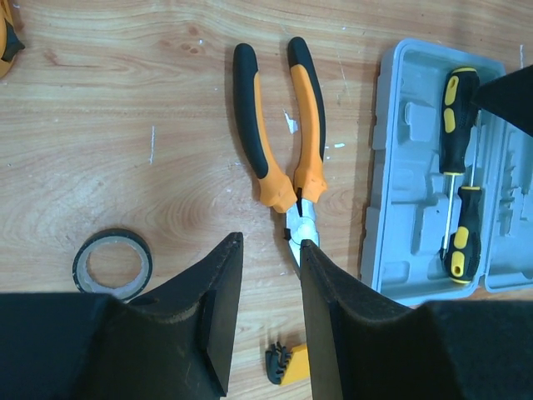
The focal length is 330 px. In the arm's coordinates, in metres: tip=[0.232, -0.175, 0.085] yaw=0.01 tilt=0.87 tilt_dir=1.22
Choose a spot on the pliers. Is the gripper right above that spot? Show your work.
Pliers: at (296, 200)
Going straight down, the gripper lands at: (228, 221)
Error right in the picture: about 0.041 m
Error up in the picture: about 0.015 m
Picture right, in the arm's axes = (cos(yaw), sin(yaw)) = (cos(0.01), sin(0.01)) = (1.000, 0.010)
Picture up, in the arm's axes = (-sin(yaw), cos(yaw)) = (-0.010, 1.000)
Move = error right * picture right + error up * picture up = 0.041 * (1.000, 0.010) + 0.015 * (-0.010, 1.000) = (0.041, 0.015) m
Target = tip + move = (0.232, -0.175) + (0.041, 0.015) = (0.273, -0.160) m
Length of the move = sqrt(0.041^2 + 0.015^2) = 0.044 m
Lined up (within 0.02 m)? 0.044 >= 0.02, so no
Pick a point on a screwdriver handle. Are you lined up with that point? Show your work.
Screwdriver handle: at (461, 260)
Going straight down, the gripper lands at: (228, 221)
Error right in the picture: about 0.199 m
Error up in the picture: about -0.038 m
Picture right, in the arm's axes = (cos(yaw), sin(yaw)) = (cos(0.01), sin(0.01)) = (1.000, 0.010)
Picture up, in the arm's axes = (-sin(yaw), cos(yaw)) = (-0.010, 1.000)
Move = error right * picture right + error up * picture up = 0.199 * (1.000, 0.010) + (-0.038) * (-0.010, 1.000) = (0.199, -0.036) m
Target = tip + move = (0.232, -0.175) + (0.199, -0.036) = (0.431, -0.211) m
Length of the move = sqrt(0.199^2 + (-0.036)^2) = 0.202 m
Lined up (within 0.02 m)? 0.202 >= 0.02, so no
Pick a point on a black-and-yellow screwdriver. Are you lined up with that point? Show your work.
Black-and-yellow screwdriver: at (460, 112)
Going straight down, the gripper lands at: (228, 221)
Error right in the picture: about 0.178 m
Error up in the picture: about 0.083 m
Picture right, in the arm's axes = (cos(yaw), sin(yaw)) = (cos(0.01), sin(0.01)) = (1.000, 0.010)
Picture up, in the arm's axes = (-sin(yaw), cos(yaw)) = (-0.010, 1.000)
Move = error right * picture right + error up * picture up = 0.178 * (1.000, 0.010) + 0.083 * (-0.010, 1.000) = (0.177, 0.085) m
Target = tip + move = (0.232, -0.175) + (0.177, 0.085) = (0.409, -0.090) m
Length of the move = sqrt(0.177^2 + 0.085^2) = 0.196 m
Lined up (within 0.02 m)? 0.196 >= 0.02, so no
